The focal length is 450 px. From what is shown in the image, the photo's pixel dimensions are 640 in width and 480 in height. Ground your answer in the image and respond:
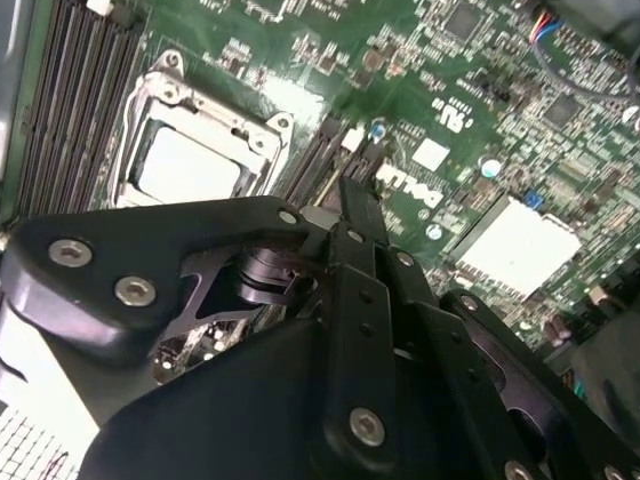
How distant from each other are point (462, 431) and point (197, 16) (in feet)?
0.61

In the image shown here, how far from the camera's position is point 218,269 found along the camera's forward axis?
10.4 cm

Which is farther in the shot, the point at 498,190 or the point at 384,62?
the point at 498,190

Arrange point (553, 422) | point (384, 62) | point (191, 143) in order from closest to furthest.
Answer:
point (553, 422), point (384, 62), point (191, 143)

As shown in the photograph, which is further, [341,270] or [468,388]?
[341,270]

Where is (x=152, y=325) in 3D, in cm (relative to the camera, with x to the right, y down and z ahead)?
(-2.5, 1.3, 6.9)

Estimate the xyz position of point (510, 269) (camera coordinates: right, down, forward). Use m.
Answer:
(0.096, 0.015, 0.229)

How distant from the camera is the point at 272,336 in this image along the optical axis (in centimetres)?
8.3

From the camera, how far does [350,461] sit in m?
0.06

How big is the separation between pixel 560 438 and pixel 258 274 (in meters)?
0.07

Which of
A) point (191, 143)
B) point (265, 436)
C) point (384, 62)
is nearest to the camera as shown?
point (265, 436)

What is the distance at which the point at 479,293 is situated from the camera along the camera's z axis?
250 mm

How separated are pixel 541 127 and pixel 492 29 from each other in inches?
1.94

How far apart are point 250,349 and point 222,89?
15.7 cm

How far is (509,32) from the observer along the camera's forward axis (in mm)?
179

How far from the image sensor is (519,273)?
229 mm

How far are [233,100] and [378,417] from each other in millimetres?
173

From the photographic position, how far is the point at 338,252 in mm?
118

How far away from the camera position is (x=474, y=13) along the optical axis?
0.18 m

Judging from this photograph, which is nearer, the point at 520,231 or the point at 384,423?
the point at 384,423

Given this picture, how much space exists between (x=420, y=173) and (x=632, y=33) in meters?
0.10

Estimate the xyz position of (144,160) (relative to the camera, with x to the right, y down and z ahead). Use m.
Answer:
(-0.087, -0.040, 0.224)

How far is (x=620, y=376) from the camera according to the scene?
0.668 ft
